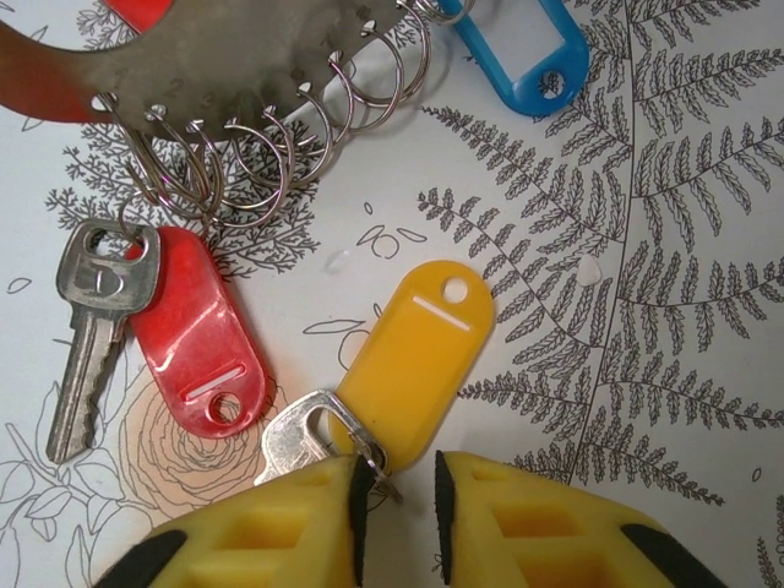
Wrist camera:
In the displayed image, does the small silver key at 104,288 lie down or up relative to the yellow-tagged key at 404,379?
up
Taking the yellow-tagged key at 404,379 as the fixed target, in which direction, right or left, must the small silver key at 104,288 travel within the frame?
right
From this view, does the yellow-tagged key at 404,379 appear narrower than 3.4 centimetres? Write 1 for yes and 0 for no.
1
